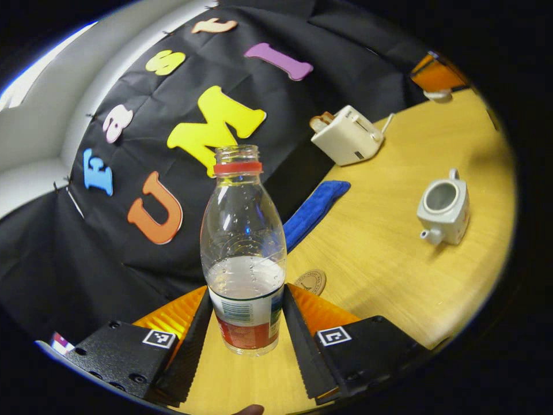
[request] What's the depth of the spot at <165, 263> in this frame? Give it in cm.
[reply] Roughly 71.3 centimetres.
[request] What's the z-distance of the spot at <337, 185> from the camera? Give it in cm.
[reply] 51.3 centimetres.
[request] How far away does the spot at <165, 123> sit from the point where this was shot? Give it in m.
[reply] The depth is 0.614 metres.
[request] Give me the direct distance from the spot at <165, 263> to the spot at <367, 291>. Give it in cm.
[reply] Approximately 83.7 centimetres.
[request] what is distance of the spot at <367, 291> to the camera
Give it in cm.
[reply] The camera is 20.8 centimetres from the spot at <367, 291>.
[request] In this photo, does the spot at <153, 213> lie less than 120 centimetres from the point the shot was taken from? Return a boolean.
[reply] true
